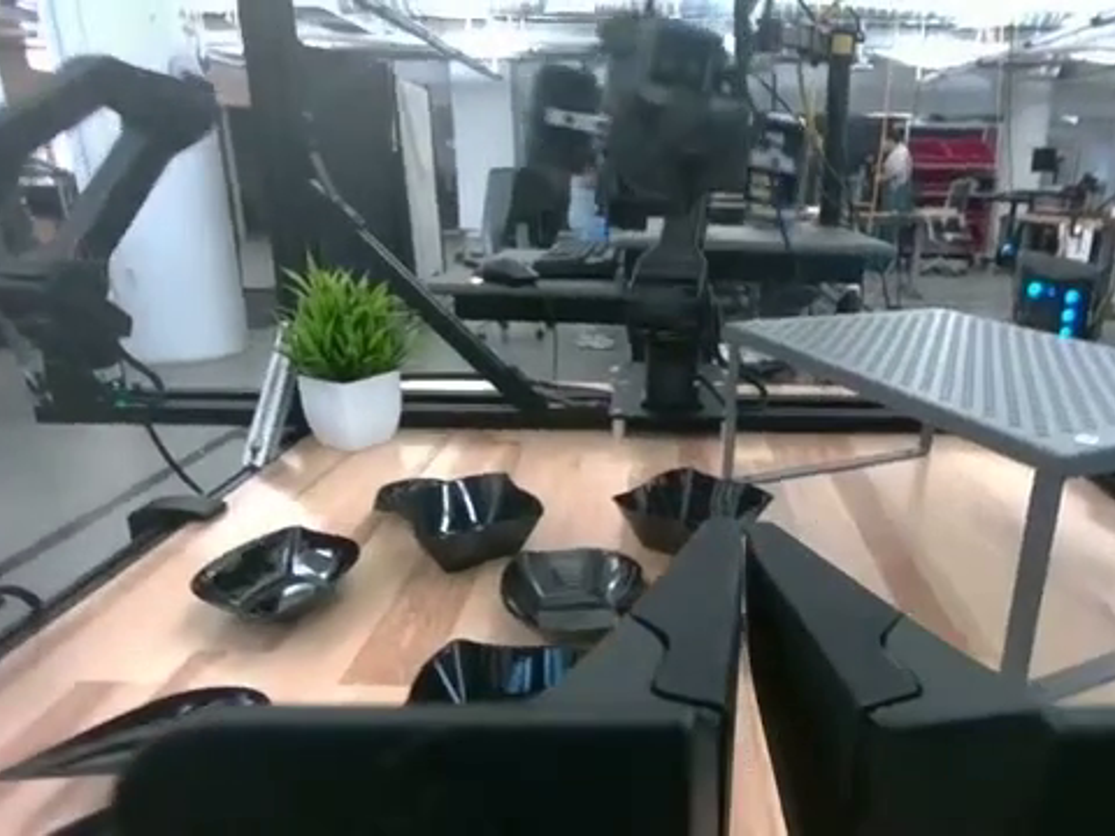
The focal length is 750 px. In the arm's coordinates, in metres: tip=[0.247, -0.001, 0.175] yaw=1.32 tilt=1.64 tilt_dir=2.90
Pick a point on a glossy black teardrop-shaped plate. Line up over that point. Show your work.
Glossy black teardrop-shaped plate: pixel (108, 744)
Where the gripper would land: below the image
Offset right in the image ≈ -0.256 m
Offset up in the image ≈ 0.171 m
Image right, in the arm's axes = (cos(yaw), sin(yaw)) = (cos(1.32), sin(1.32)) = (0.248, 0.969)
Image up, in the arm's axes = (-sin(yaw), cos(yaw)) = (-0.969, 0.248)
Move = offset right * image right + offset up * image up = -0.256 * (0.248, 0.969) + 0.171 * (-0.969, 0.248) = (-0.229, -0.206) m
Target = tip + move = (0.247, -0.001) + (-0.229, -0.206) = (0.018, -0.207) m
Length of the move = sqrt((-0.229)^2 + (-0.206)^2) = 0.308 m
Lined up to begin with (within 0.02 m)? 0.308 >= 0.02, so no
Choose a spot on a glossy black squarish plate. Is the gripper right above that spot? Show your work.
Glossy black squarish plate: pixel (681, 498)
Where the gripper would land: below the image
Offset right in the image ≈ -0.001 m
Offset up in the image ≈ 0.415 m
Image right, in the arm's axes = (cos(yaw), sin(yaw)) = (cos(1.32), sin(1.32)) = (0.248, 0.969)
Image up, in the arm's axes = (-sin(yaw), cos(yaw)) = (-0.969, 0.248)
Move = offset right * image right + offset up * image up = -0.001 * (0.248, 0.969) + 0.415 * (-0.969, 0.248) = (-0.402, 0.102) m
Target = tip + move = (0.247, -0.001) + (-0.402, 0.102) = (-0.155, 0.101) m
Length of the move = sqrt((-0.402)^2 + 0.102^2) = 0.415 m
Lined up (within 0.02 m)? 0.415 >= 0.02, so no
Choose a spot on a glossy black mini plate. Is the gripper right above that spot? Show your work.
Glossy black mini plate: pixel (275, 577)
Where the gripper would land: below the image
Offset right in the image ≈ -0.247 m
Offset up in the image ≈ 0.301 m
Image right, in the arm's axes = (cos(yaw), sin(yaw)) = (cos(1.32), sin(1.32)) = (0.248, 0.969)
Image up, in the arm's axes = (-sin(yaw), cos(yaw)) = (-0.969, 0.248)
Move = offset right * image right + offset up * image up = -0.247 * (0.248, 0.969) + 0.301 * (-0.969, 0.248) = (-0.353, -0.165) m
Target = tip + move = (0.247, -0.001) + (-0.353, -0.165) = (-0.106, -0.166) m
Length of the move = sqrt((-0.353)^2 + (-0.165)^2) = 0.390 m
Lined up (within 0.02 m)? 0.390 >= 0.02, so no
